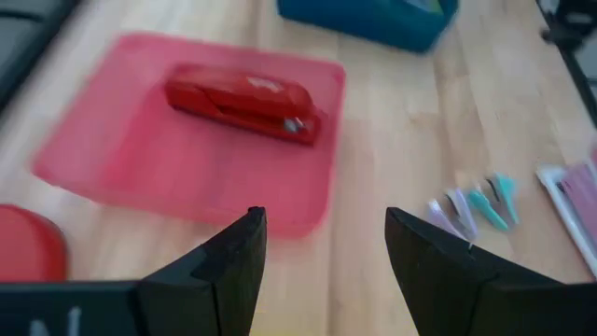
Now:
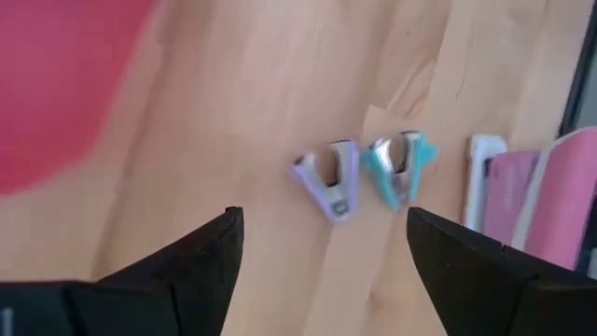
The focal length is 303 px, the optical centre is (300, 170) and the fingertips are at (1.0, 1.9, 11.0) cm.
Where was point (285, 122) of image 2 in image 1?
[411, 188]
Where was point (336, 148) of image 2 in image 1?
[448, 195]
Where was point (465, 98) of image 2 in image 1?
[516, 150]
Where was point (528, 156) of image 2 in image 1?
[584, 168]
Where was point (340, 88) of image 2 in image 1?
[433, 164]
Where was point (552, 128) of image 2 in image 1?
out of view
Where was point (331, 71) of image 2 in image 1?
[424, 157]
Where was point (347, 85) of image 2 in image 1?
[437, 161]
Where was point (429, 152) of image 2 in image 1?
[510, 185]
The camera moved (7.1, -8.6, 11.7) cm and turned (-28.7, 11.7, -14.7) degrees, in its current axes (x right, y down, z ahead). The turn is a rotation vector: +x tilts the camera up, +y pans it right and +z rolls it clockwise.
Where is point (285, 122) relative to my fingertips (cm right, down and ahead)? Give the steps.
Match in image 1: (411, 188)
Lens distortion: small
Without the rotation = (411, 188) rotated by (28.7, -11.7, 14.7) degrees = (362, 53)
Disparity in x = 362 - 285 = 77 px
Pixels from centre = 362 - 300 = 62 px
Depth = (focal length · move right - pixels from centre · move ahead) / disparity = (303 · 7.1 - 62 · 11.7) / 77 = (2151.3 - 725.4) / 77 = 1425.9 / 77 = 18.5 cm
Right of the camera = (x - centre x) · depth / focal length = (285 - 300) · 18.5 / 303 = -0.9 cm
Down from the camera = (y - centre y) · depth / focal length = (122 - 170) · 18.5 / 303 = -2.9 cm
Offset = (right, down, depth) - fingertips = (-0.9, -2.9, 18.5) - (1.0, 1.9, 11.0) = (-1.9, -4.8, 7.5) cm
Between the fingers? no
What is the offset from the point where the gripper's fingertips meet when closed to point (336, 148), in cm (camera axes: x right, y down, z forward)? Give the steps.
Match in image 1: (448, 195)
Lens distortion: small
Without the rotation = (448, 195) rotated by (28.7, -11.7, 14.7) degrees = (392, 71)
Disparity in y = 71 - 148 = -77 px
Pixels from centre = 71 - 170 = -99 px
Depth = (focal length · move down - pixels from centre · move ahead) / disparity = (303 · (-8.6) - (-99) · 11.7) / (-77) = (-2605.8 - (-1158.3)) / (-77) = -1447.5 / (-77) = 18.8 cm
Right of the camera = (x - centre x) · depth / focal length = (336 - 300) · 18.8 / 303 = 2.2 cm
Down from the camera = (y - centre y) · depth / focal length = (148 - 170) · 18.8 / 303 = -1.4 cm
Offset = (right, down, depth) - fingertips = (2.2, -1.4, 18.8) - (1.0, 1.9, 11.0) = (1.2, -3.3, 7.8) cm
Between the fingers? no
